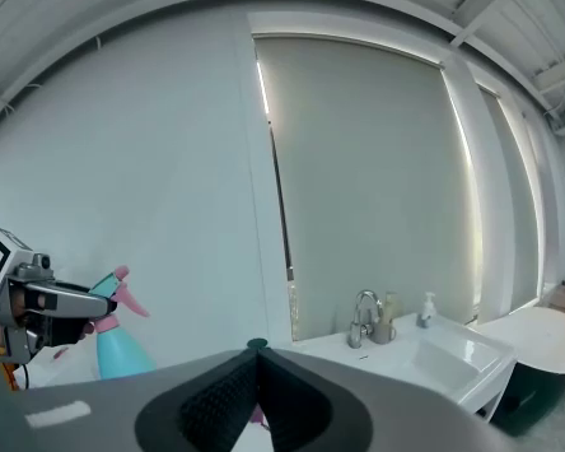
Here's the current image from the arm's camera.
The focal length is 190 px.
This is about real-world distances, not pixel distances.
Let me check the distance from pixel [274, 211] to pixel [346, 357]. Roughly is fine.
0.63 metres.
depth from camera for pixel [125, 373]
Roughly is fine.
0.14 metres.
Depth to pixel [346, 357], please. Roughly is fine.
0.63 metres.
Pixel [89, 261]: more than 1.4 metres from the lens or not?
No.
